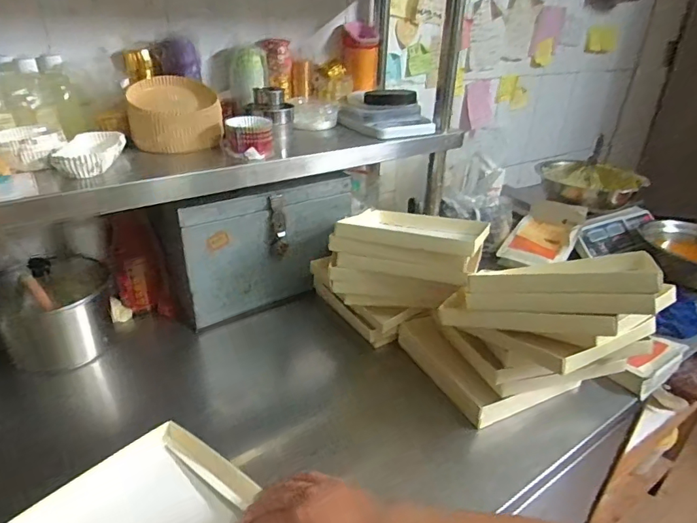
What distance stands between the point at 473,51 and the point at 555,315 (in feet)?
3.066

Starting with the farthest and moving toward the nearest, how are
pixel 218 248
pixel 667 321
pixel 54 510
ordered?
pixel 667 321, pixel 218 248, pixel 54 510

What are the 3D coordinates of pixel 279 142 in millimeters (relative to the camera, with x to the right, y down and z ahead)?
(-135, -232, 914)

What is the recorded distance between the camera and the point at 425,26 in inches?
45.81

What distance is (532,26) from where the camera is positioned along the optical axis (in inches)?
53.14

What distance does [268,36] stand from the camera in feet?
3.220

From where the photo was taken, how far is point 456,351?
77.0 cm

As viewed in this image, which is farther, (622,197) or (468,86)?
(468,86)

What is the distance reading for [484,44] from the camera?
49.85 inches

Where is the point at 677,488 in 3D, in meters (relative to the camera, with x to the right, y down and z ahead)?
(1.037, 0.715, 1.479)

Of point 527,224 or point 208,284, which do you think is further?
point 527,224

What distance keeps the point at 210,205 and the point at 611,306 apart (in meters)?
0.608

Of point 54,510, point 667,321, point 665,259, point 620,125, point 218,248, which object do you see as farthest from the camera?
point 620,125

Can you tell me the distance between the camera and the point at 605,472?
90.4 cm

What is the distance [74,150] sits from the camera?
714 mm

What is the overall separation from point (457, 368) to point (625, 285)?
0.959ft

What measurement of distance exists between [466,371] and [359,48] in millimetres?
734

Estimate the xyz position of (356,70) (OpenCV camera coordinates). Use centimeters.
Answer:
(1.9, -43.7, 107.0)

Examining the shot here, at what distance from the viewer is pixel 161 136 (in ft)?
2.474

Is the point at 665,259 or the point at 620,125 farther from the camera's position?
the point at 620,125

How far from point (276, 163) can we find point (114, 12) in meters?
0.386

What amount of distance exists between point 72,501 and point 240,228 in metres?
0.463

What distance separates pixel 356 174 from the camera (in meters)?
1.228
